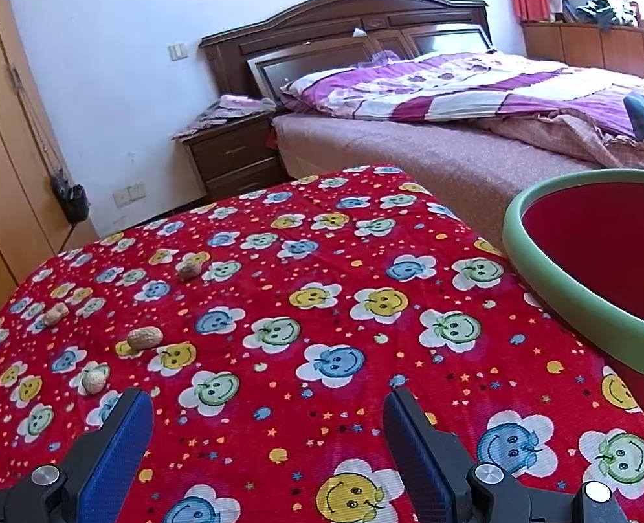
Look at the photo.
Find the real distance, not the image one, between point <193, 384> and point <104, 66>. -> About 209.5 centimetres apart.
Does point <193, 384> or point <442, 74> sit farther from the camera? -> Looks like point <442, 74>.
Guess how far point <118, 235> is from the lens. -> Estimated at 53.8 centimetres.
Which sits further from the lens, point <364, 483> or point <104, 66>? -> I think point <104, 66>.
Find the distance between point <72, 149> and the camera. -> It's roughly 176.0 centimetres from the lens.
